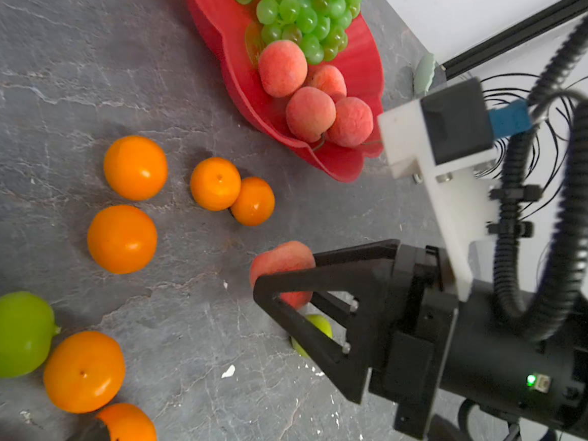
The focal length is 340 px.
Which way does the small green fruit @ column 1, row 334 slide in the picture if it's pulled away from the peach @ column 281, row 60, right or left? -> Left
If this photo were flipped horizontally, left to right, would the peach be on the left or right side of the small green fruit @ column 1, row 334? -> Left
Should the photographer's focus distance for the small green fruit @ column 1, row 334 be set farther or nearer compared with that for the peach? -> Nearer
